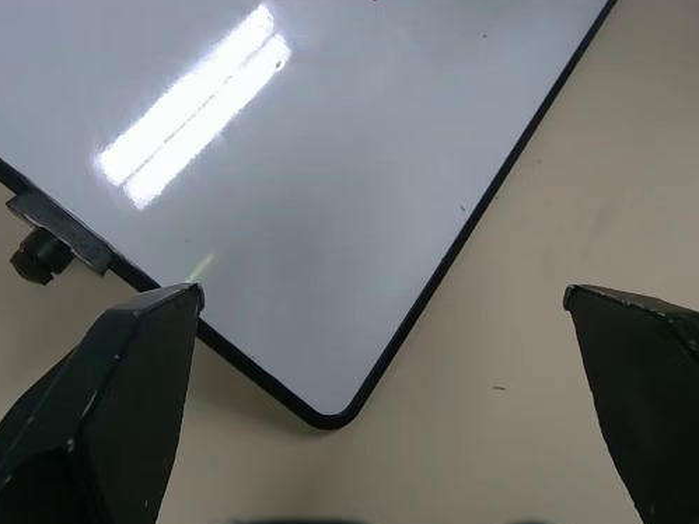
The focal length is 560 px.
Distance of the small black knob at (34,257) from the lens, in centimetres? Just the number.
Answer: 13.1
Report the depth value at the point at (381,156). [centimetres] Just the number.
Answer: 19.0
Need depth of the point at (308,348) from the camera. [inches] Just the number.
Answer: 6.4
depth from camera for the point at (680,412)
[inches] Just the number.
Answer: 2.8
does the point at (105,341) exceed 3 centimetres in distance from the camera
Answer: yes
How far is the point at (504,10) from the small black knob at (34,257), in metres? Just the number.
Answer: 0.202
